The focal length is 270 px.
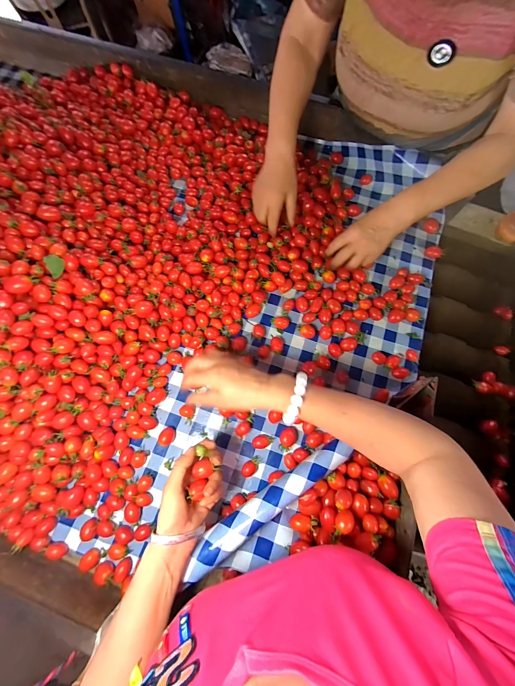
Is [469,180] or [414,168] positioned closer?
[469,180]

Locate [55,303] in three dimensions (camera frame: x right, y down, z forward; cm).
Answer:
(-34.8, -6.7, 46.3)

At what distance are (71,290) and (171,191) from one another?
347 millimetres

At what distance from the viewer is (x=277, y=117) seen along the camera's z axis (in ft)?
1.66

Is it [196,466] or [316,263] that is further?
[316,263]

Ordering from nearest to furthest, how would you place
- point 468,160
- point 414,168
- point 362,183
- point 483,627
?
1. point 483,627
2. point 468,160
3. point 414,168
4. point 362,183

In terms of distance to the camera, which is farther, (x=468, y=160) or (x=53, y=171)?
(x=53, y=171)

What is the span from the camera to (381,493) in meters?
0.42

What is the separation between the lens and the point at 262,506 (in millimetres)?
372

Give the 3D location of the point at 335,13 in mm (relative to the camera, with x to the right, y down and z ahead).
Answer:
(130, -552, 451)

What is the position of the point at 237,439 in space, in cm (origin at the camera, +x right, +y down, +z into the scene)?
(-3.6, 17.4, 48.7)

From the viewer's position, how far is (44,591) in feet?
1.19

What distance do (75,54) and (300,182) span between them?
0.71 meters

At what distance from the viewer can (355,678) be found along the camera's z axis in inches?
6.84

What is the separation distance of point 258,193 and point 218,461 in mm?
488

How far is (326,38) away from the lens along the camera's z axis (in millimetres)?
484

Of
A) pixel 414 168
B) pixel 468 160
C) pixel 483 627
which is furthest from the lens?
pixel 414 168

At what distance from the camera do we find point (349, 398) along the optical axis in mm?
339

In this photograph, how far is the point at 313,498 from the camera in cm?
39.2

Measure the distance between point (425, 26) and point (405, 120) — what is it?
111 mm

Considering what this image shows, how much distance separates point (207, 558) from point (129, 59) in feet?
3.54

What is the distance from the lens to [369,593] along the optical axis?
228 millimetres

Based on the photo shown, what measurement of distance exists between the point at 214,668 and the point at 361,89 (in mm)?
787
